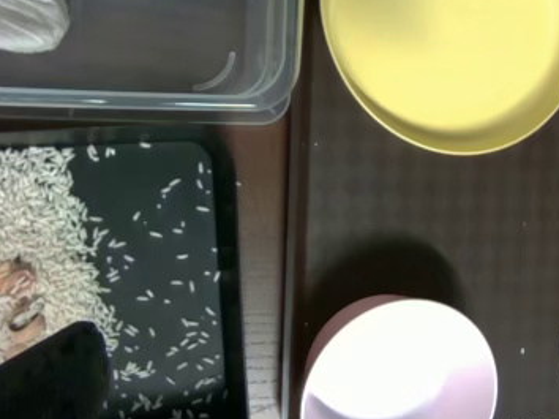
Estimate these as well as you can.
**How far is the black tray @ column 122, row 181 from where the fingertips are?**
~22.6 centimetres

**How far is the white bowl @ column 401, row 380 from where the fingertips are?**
~26.4 centimetres

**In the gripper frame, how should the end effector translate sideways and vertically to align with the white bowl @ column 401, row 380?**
4.7 centimetres right, then 19.9 centimetres down

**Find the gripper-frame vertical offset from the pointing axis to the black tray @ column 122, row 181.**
6.2 centimetres down

